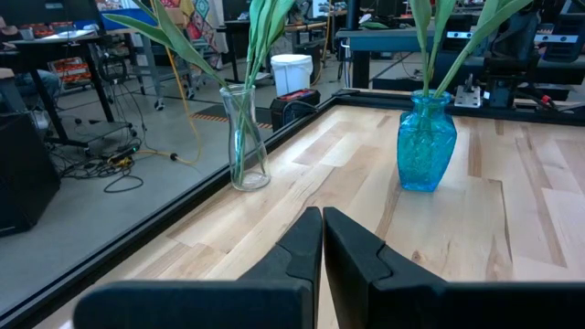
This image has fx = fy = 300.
Looking through the camera, the green leaf near [153, 32] is about 28.4 cm away.
Looking through the camera, the blue vase is about 35.8 cm away.
The true length of the blue vase, not its pixel size, is 12.8 cm.
